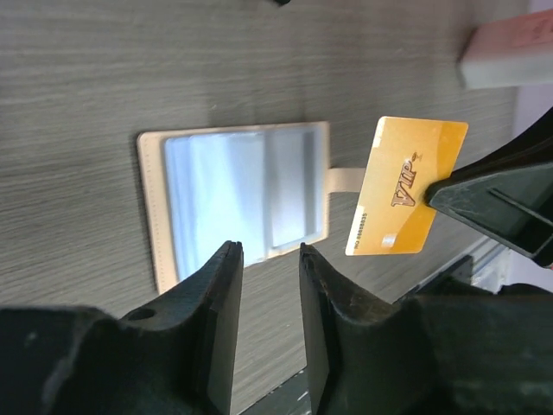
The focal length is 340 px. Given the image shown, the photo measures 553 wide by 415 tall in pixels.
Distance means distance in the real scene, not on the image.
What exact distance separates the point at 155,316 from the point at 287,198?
0.203m

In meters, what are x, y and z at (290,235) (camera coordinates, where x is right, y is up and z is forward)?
(0.011, -0.021, 0.279)

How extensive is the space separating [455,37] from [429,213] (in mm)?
319

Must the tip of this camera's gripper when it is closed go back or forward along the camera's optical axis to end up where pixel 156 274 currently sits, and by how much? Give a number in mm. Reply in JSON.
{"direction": "forward", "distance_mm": 64}

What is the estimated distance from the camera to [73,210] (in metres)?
0.178

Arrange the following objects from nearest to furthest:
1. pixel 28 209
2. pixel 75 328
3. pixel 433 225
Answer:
pixel 75 328 → pixel 28 209 → pixel 433 225

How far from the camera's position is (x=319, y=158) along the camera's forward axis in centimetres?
28.8

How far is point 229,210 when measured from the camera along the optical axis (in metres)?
0.237

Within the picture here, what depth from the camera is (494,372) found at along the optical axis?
3.0 cm

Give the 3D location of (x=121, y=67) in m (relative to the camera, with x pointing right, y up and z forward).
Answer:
(-0.084, 0.076, 0.181)

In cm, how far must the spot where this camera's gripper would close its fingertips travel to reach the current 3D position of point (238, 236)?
9.9

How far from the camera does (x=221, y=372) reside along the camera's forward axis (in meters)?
0.082

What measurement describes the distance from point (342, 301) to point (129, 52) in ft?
0.576

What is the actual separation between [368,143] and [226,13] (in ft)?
0.590

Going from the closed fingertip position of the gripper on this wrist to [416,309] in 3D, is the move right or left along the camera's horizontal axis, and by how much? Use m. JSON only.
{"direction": "right", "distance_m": 0.017}

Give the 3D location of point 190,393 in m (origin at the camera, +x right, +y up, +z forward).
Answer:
(-0.016, -0.034, 0.062)

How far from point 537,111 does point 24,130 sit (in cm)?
72.1

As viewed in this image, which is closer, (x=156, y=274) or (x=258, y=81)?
(x=156, y=274)

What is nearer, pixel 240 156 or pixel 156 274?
pixel 156 274

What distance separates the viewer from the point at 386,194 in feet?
0.624

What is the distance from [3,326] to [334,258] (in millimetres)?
311

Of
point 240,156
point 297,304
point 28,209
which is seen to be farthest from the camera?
point 297,304

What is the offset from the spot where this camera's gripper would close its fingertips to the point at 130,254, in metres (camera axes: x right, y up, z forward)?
(-0.084, -0.009, 0.053)

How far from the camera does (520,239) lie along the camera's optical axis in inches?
8.24

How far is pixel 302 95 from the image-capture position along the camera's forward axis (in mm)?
267

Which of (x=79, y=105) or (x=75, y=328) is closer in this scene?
(x=75, y=328)

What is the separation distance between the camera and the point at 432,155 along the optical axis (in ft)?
0.606
